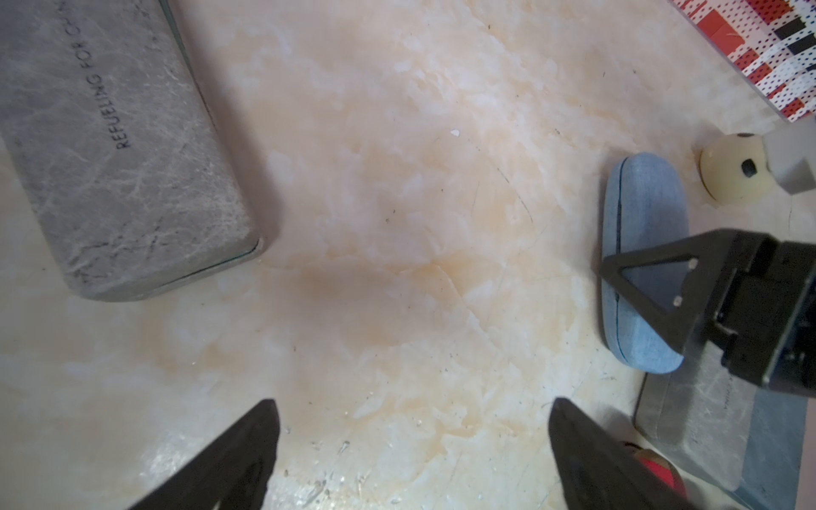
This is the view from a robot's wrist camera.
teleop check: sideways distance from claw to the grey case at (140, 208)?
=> 10.8 centimetres left
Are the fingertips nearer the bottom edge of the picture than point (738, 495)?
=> no
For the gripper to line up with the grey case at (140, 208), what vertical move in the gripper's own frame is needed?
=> 5.1 centimetres up
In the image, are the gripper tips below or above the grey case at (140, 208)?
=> below
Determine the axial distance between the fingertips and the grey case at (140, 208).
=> about 4.7 centimetres
